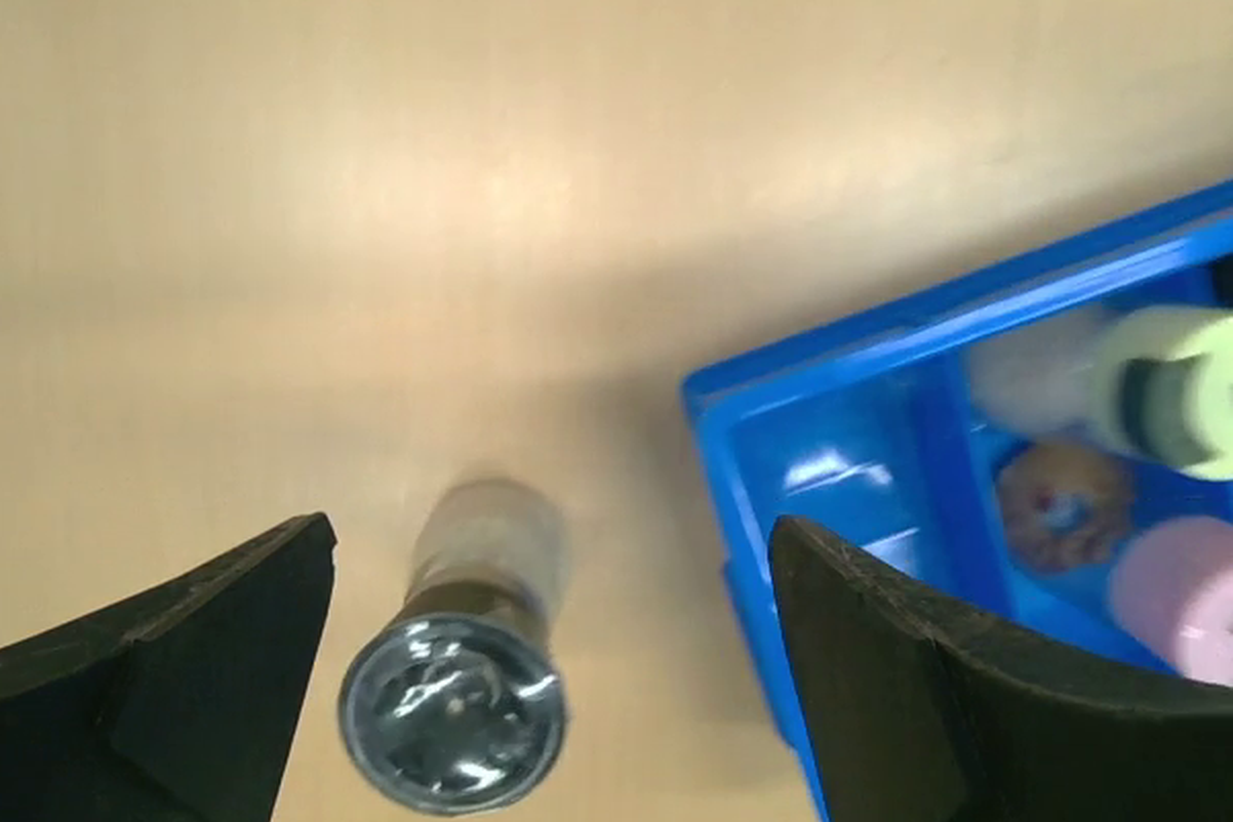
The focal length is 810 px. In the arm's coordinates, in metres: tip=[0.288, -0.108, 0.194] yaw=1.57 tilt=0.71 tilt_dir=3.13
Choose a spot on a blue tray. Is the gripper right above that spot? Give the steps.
Blue tray: at (844, 423)
Where the gripper would land: (564, 404)
Gap right in the picture ≈ 0.112 m
Gap up in the picture ≈ -0.008 m
Picture right, in the arm's axes = (cos(yaw), sin(yaw)) = (cos(1.57), sin(1.57)) = (0.001, 1.000)
Picture up, in the arm's axes = (-sin(yaw), cos(yaw)) = (-1.000, 0.001)
Move = gap right × picture right + gap up × picture up = 0.112 × (0.001, 1.000) + (-0.008) × (-1.000, 0.001) = (0.008, 0.112) m
Target = tip + move = (0.288, -0.108) + (0.008, 0.112) = (0.296, 0.004) m
Distance to move = √(0.008² + 0.112²) = 0.112 m
Lined up (within 0.02 m)? 0.112 ≥ 0.02, so no
